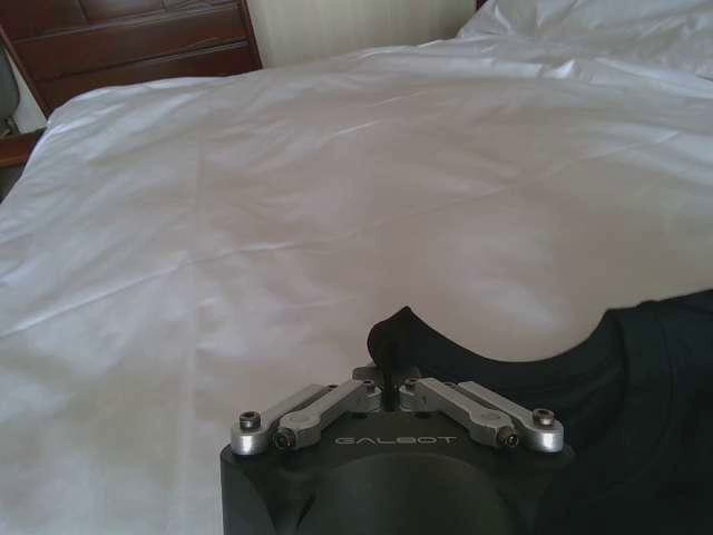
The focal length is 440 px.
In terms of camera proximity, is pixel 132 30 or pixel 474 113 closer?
pixel 474 113

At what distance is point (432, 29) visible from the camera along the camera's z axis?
9.891 feet

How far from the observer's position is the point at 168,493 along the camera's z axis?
0.243 m

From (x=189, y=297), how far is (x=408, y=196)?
250 mm

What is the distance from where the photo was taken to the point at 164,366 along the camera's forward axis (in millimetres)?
321

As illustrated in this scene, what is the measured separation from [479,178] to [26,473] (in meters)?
0.472

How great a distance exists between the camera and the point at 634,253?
36.9 centimetres

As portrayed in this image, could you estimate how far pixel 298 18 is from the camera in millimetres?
2744

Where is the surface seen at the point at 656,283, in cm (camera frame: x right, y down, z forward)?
(23.1, 0.7, 33.9)

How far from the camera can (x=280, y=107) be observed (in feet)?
2.566

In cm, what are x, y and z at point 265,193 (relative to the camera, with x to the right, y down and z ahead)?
(-11.1, -9.7, 52.4)

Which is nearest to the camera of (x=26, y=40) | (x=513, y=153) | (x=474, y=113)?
(x=513, y=153)

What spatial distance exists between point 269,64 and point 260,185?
2.619m

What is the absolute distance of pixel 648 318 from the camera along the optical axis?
0.929 ft

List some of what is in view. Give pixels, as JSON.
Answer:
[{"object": "T-shirt", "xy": [391, 332]}]

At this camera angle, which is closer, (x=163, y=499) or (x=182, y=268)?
(x=163, y=499)

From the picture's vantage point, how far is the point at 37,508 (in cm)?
24.8

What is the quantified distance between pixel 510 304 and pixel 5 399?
1.268 feet
